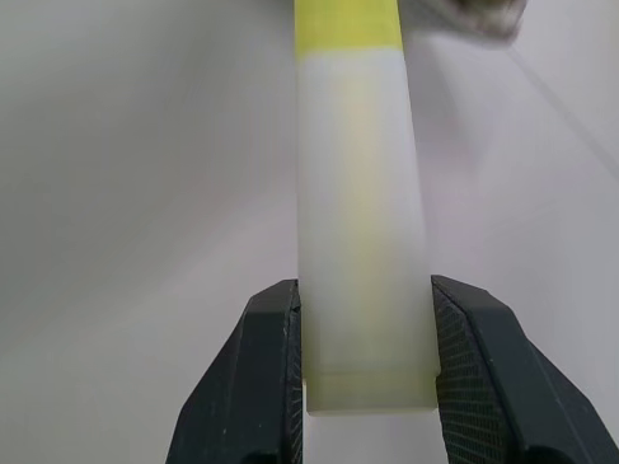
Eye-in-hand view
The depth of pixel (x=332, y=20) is 11.0 cm.
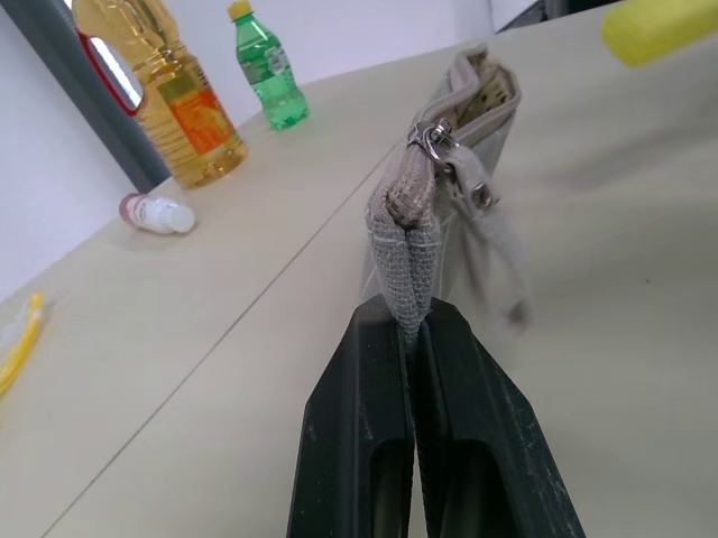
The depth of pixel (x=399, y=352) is 7.1 cm.
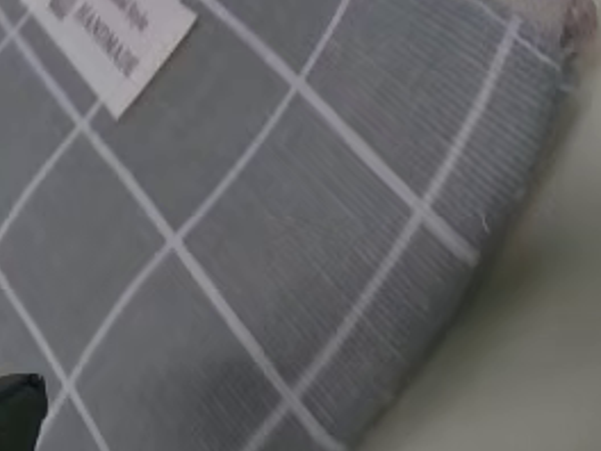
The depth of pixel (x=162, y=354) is 14.3 cm.
